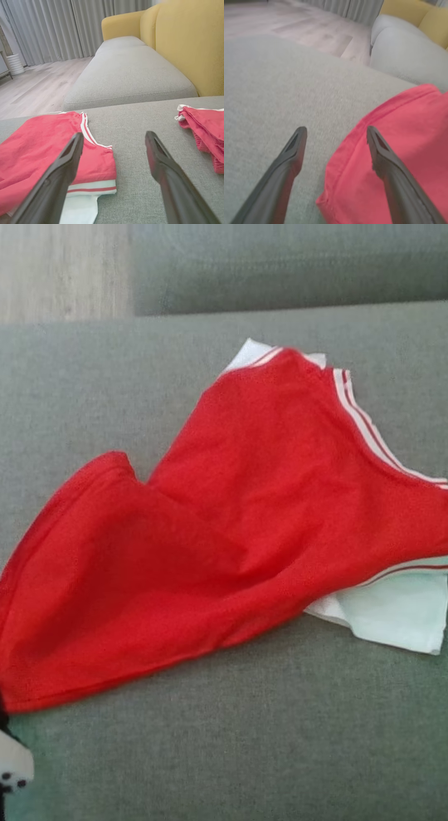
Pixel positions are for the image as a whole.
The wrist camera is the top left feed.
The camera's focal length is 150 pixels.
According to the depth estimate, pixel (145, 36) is 1.85 m from the camera.
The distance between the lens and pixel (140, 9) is 3.19 m.
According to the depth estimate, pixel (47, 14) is 3.32 m from the camera.
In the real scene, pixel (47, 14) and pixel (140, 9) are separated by 1.94 m, point to point.
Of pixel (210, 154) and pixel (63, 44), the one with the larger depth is pixel (63, 44).
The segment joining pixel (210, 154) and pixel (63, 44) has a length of 3.93 m.
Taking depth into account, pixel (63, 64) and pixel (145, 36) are 1.98 m apart.
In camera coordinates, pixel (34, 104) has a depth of 1.59 m.
